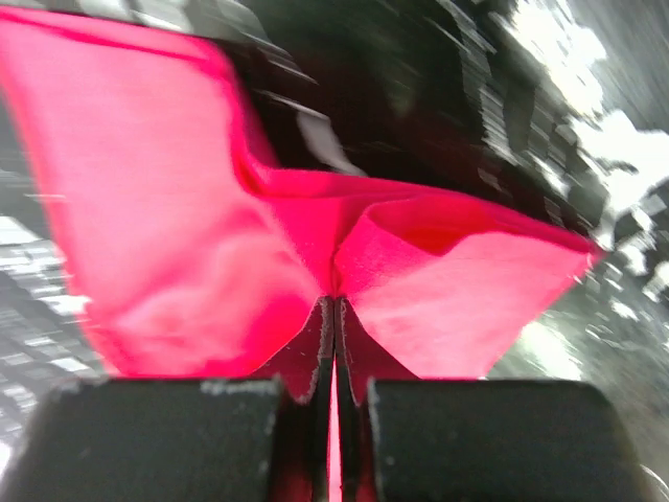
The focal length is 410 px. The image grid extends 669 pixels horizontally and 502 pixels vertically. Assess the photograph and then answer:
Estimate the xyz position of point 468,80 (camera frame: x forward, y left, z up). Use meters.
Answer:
(0.150, -0.048, 0.065)

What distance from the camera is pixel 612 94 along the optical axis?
14.1 centimetres

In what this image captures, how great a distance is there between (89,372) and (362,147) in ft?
1.176

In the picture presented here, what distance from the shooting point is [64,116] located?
20.5 cm

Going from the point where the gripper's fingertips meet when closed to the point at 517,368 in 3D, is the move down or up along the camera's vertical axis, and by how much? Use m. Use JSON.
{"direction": "down", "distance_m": 0.046}

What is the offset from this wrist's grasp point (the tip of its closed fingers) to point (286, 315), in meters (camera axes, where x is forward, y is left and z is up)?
(0.105, 0.030, -0.018)

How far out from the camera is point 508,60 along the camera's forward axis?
143mm

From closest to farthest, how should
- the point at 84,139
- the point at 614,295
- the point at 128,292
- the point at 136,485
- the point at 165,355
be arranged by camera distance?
the point at 136,485, the point at 614,295, the point at 84,139, the point at 128,292, the point at 165,355

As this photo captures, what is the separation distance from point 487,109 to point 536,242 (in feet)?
0.198

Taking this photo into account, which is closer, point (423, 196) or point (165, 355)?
point (423, 196)

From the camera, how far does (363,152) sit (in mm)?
178

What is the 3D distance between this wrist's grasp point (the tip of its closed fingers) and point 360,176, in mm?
66

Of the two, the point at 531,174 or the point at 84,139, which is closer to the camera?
the point at 531,174

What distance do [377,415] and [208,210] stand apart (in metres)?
0.205

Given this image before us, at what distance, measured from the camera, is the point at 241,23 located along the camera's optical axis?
159 mm

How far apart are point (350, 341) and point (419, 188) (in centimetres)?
9.5

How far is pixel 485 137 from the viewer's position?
16.1 centimetres

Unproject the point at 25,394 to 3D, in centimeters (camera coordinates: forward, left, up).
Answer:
(46.4, 35.9, -16.0)

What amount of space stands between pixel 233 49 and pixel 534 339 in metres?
0.203

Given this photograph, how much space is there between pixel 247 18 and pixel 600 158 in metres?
0.146

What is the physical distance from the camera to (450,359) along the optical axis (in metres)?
0.233

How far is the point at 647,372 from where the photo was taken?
0.695 ft

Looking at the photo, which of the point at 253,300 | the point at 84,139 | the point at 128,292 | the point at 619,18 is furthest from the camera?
the point at 128,292

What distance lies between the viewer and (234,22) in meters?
0.159

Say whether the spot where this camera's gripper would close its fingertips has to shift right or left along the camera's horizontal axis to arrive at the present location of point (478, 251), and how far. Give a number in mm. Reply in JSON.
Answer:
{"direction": "right", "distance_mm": 64}

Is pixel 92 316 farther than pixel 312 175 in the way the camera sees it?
Yes

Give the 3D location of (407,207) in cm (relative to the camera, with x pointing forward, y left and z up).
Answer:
(17.5, -2.9, 2.0)
